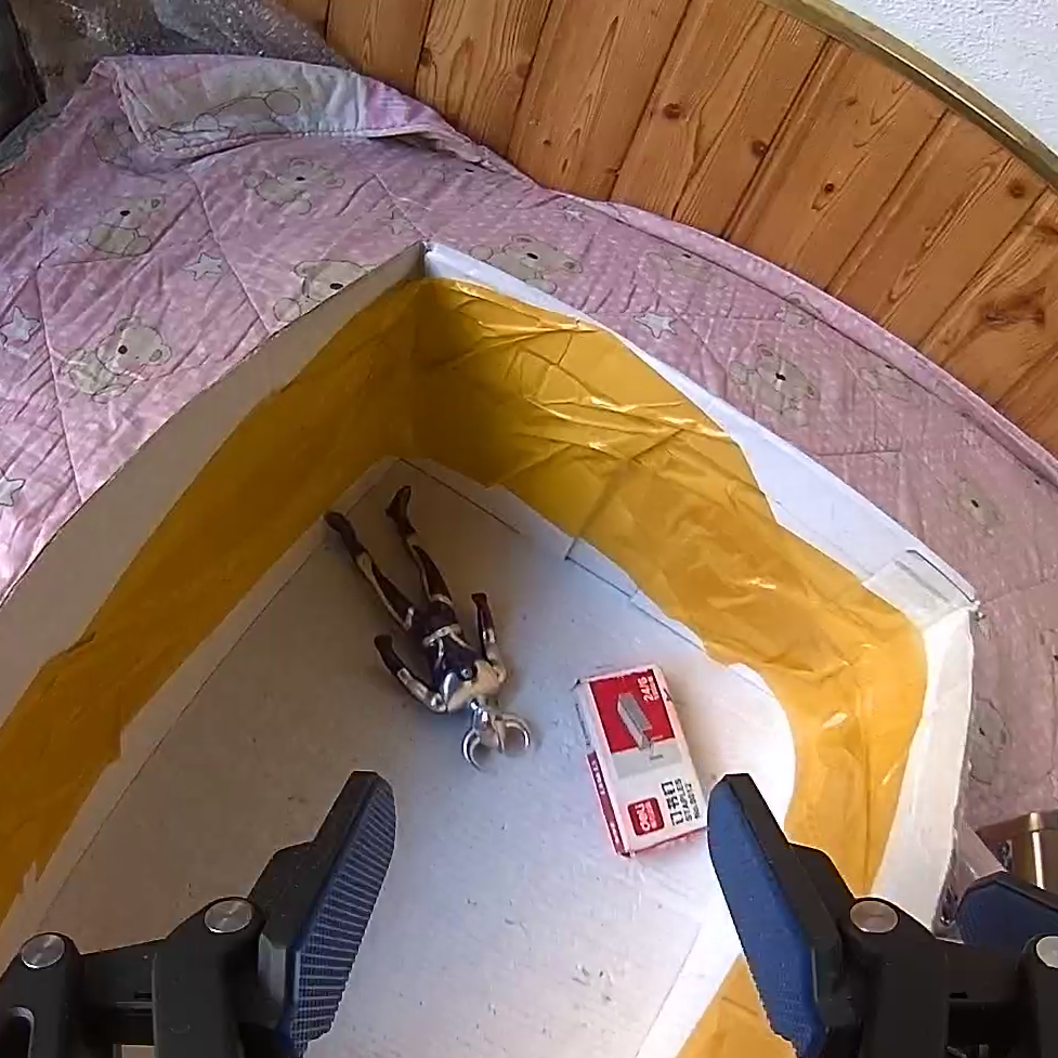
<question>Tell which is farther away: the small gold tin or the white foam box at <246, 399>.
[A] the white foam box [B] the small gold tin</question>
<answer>[B] the small gold tin</answer>
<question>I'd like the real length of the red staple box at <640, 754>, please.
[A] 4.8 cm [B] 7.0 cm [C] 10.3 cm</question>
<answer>[B] 7.0 cm</answer>
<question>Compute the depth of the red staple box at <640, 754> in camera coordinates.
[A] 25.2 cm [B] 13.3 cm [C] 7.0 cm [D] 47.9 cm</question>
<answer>[A] 25.2 cm</answer>
